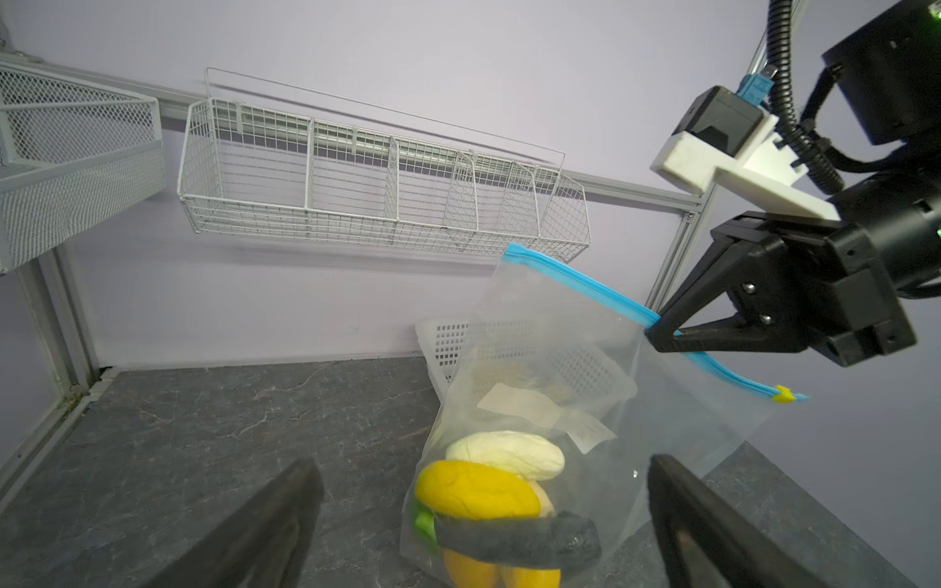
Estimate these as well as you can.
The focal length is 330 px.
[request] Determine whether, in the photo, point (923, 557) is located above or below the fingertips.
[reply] Below.
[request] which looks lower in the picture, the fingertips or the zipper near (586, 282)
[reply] The fingertips.
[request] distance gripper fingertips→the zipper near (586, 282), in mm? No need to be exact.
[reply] 155 mm.
